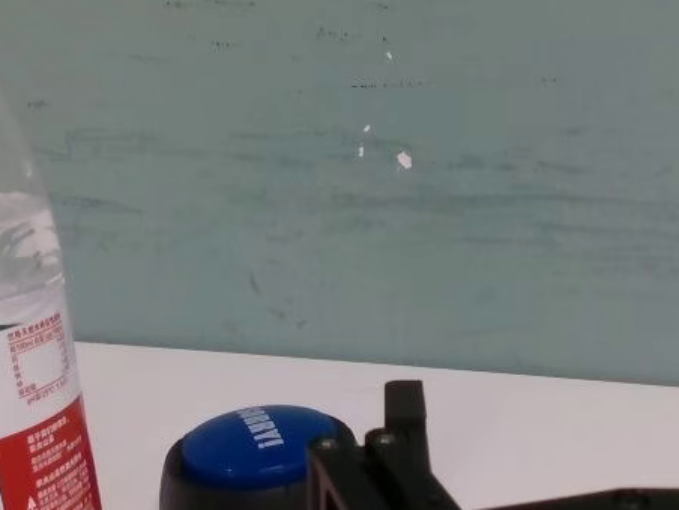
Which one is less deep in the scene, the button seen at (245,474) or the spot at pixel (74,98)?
the button seen at (245,474)
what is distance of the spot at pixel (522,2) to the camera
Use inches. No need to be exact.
18 inches
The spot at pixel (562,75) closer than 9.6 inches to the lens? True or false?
false
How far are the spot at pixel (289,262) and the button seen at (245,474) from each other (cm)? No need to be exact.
22 centimeters
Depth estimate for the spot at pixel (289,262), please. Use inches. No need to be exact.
22 inches
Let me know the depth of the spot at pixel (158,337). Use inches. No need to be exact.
24 inches
